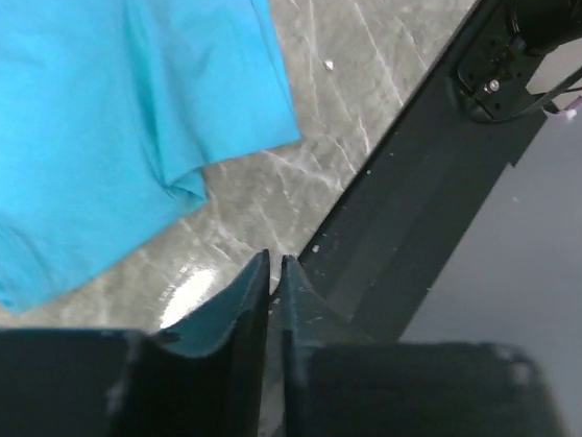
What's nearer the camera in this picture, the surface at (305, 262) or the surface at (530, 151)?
I'd say the surface at (305, 262).
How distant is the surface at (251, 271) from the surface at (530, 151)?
Around 383 mm, point to point.
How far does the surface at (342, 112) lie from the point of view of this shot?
Its depth is about 336 mm.
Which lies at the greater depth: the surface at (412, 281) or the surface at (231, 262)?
Looks like the surface at (412, 281).
